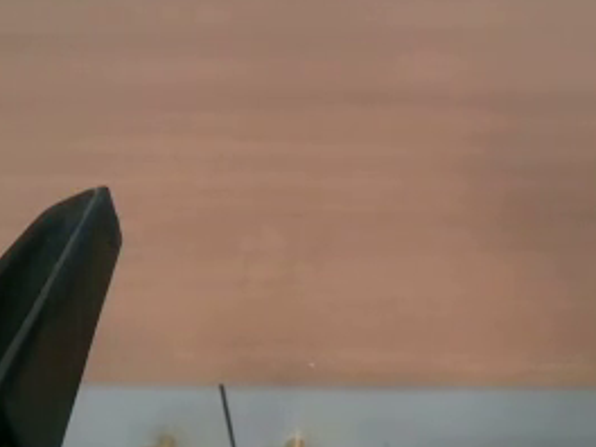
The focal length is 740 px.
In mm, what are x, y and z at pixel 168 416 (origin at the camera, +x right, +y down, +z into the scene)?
(-72, 108, 414)

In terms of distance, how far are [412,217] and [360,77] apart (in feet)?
0.572

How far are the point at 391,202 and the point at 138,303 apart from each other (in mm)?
173

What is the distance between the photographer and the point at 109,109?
1.910ft

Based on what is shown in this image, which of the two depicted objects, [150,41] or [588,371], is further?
[150,41]

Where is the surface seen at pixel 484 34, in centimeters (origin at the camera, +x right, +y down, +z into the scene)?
(16.7, -16.8, 65.1)

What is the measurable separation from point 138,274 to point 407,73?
0.945ft

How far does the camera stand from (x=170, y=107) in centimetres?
58.1

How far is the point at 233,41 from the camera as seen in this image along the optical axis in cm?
65.6

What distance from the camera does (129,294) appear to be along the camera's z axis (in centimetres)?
43.4

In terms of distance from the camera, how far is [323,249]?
0.452 meters

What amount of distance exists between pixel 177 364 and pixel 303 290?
0.084m

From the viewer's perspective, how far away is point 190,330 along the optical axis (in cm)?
41.1

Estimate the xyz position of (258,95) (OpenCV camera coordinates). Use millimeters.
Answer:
(-30, -101, 587)

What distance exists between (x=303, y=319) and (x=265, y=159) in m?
0.152

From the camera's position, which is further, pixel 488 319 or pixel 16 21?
pixel 16 21

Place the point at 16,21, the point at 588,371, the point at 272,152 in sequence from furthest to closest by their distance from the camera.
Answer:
the point at 16,21, the point at 272,152, the point at 588,371

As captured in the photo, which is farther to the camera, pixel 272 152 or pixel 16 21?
pixel 16 21

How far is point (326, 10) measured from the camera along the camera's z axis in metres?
0.695

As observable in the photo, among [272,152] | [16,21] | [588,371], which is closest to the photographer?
[588,371]

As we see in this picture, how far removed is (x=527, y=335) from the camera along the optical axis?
396 mm

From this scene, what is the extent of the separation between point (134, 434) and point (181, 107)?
0.260 meters

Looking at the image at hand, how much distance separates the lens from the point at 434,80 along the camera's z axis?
594 mm
